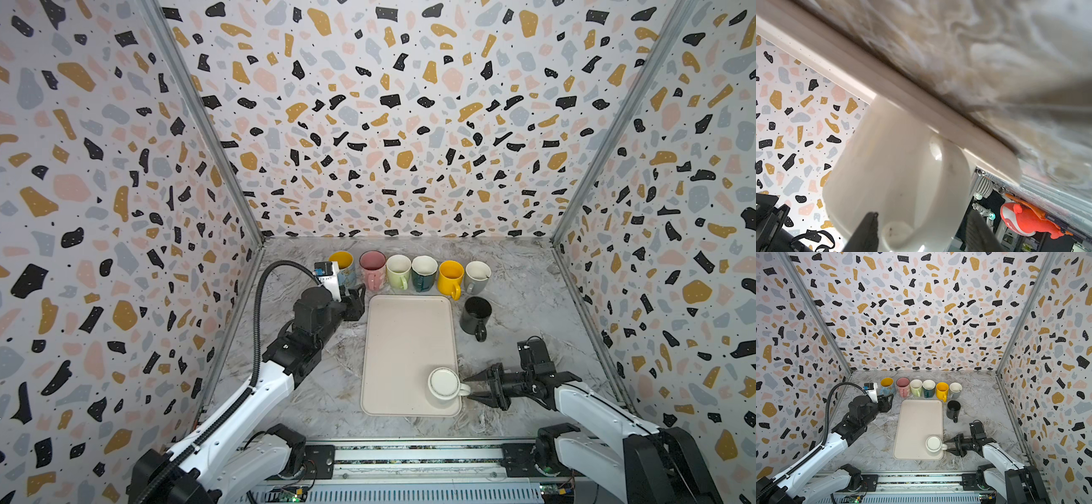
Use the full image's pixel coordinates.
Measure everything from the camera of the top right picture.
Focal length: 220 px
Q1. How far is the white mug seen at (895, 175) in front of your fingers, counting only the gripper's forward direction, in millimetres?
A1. Approximately 23 mm

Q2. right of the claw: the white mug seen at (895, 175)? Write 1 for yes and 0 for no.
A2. 0

